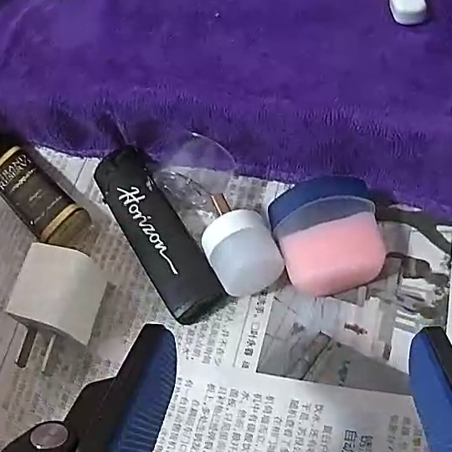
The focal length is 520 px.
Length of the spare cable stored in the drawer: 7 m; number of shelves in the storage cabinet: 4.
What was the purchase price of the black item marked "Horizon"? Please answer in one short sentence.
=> The price of the black item cannot be determined from the photo.
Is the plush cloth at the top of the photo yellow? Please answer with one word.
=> No
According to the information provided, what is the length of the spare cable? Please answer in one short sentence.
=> The spare cable is 7 m long.
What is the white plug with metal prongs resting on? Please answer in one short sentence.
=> The white plug is resting on newspaper.
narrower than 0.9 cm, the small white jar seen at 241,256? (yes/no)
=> no
